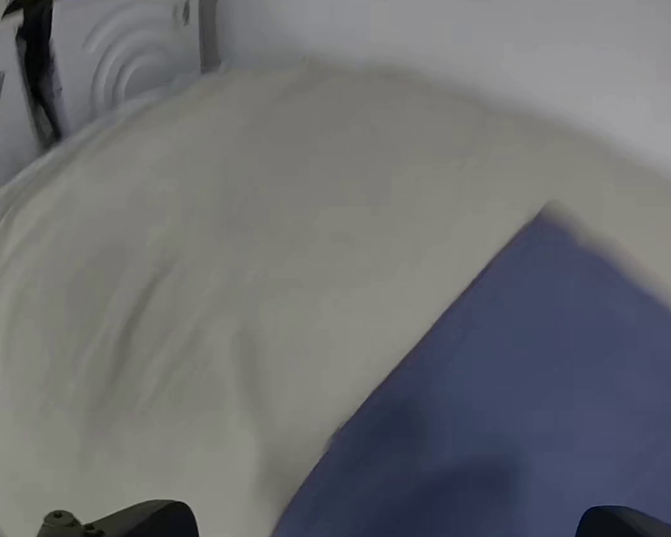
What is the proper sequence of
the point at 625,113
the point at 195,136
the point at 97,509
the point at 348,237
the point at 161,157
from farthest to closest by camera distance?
1. the point at 625,113
2. the point at 195,136
3. the point at 161,157
4. the point at 348,237
5. the point at 97,509

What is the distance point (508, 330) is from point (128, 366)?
1.001 feet

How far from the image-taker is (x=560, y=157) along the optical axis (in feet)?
2.03

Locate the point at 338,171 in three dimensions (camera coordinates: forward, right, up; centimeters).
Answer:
(46.0, 0.1, 12.5)

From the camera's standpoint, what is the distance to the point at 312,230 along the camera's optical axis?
0.36m

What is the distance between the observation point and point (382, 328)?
0.898 ft

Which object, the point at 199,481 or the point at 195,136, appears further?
the point at 195,136

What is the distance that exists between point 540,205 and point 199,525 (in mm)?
509

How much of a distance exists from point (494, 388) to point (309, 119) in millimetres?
539

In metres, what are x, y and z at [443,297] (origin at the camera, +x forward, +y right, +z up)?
(0.300, 0.092, -0.024)

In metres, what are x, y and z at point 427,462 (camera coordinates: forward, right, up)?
(0.196, 0.055, -0.119)

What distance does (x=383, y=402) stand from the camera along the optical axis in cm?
22.8

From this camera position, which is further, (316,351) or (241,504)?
(316,351)

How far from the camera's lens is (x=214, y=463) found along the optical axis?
0.635 feet

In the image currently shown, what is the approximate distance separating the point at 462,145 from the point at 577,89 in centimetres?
61.8

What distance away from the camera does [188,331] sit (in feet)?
0.88

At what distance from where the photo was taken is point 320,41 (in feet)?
3.54

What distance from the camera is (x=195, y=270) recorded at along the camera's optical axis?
31.8 cm

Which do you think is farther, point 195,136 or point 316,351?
point 195,136

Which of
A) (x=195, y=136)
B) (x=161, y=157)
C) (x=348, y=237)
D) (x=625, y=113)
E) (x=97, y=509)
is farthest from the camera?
(x=625, y=113)

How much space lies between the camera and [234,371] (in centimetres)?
24.3

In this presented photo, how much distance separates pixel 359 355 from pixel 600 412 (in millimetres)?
201

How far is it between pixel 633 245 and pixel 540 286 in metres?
0.24
